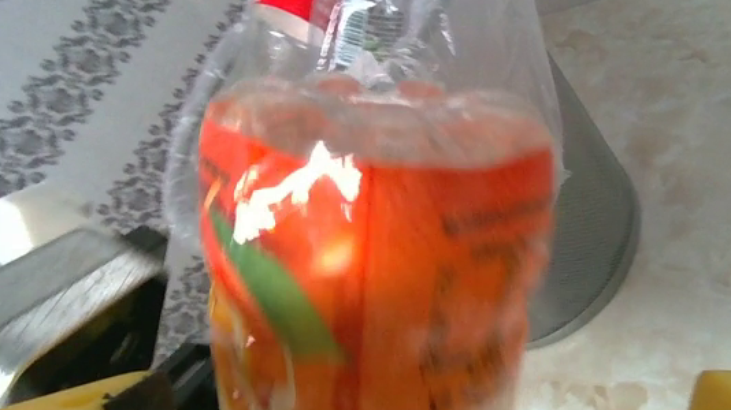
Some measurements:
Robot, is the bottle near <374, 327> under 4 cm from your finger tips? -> yes
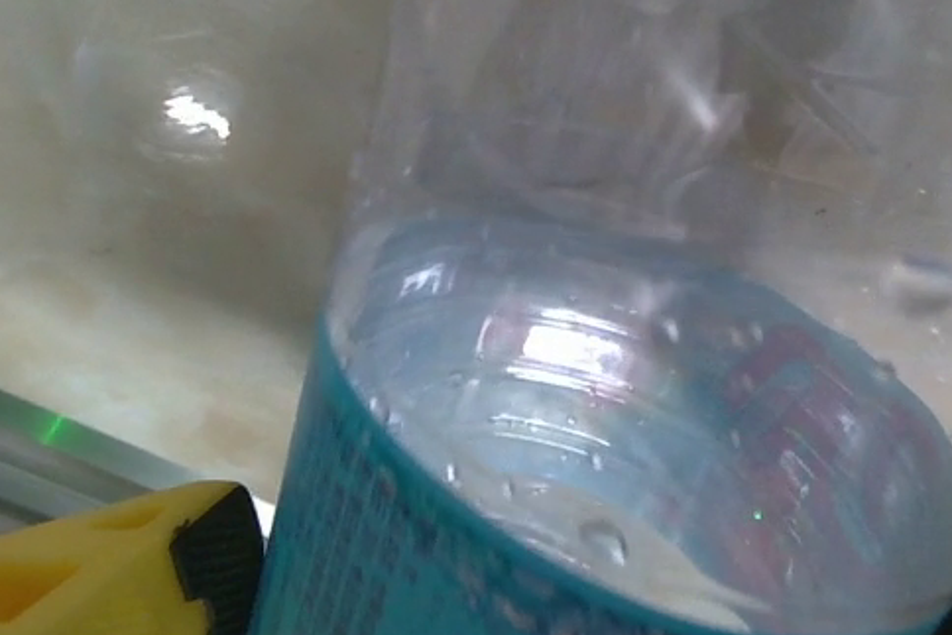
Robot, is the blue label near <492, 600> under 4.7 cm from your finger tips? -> yes
